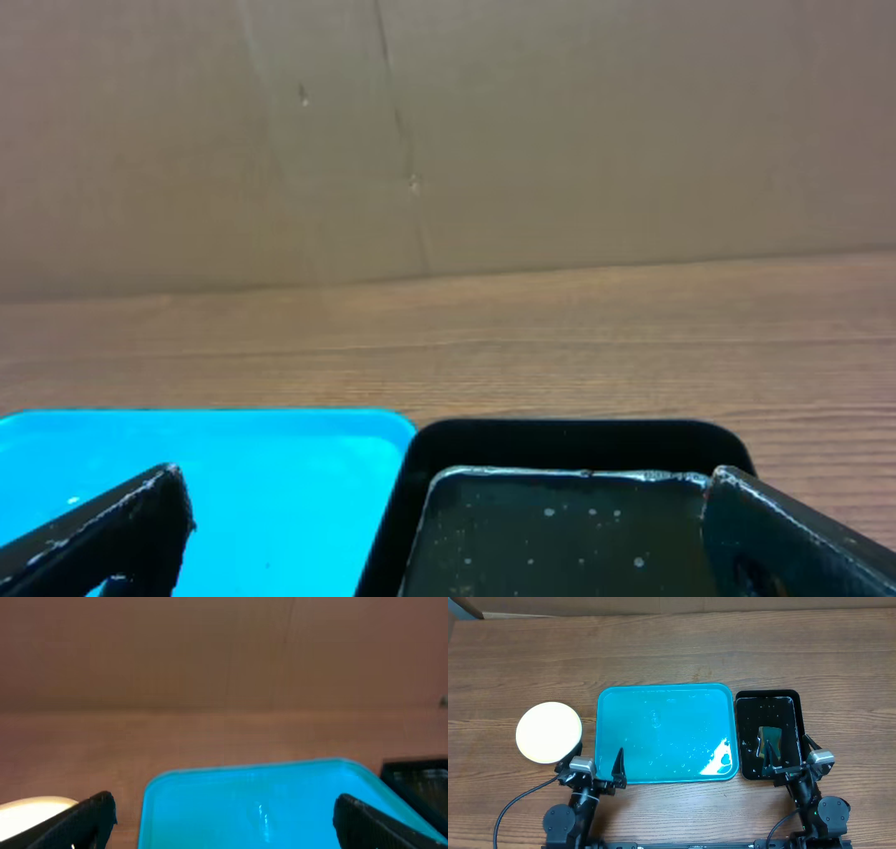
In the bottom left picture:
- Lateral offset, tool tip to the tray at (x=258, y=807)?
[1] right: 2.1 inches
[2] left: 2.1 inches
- [1]
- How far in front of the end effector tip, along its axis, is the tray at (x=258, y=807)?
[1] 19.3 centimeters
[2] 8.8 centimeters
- [1]
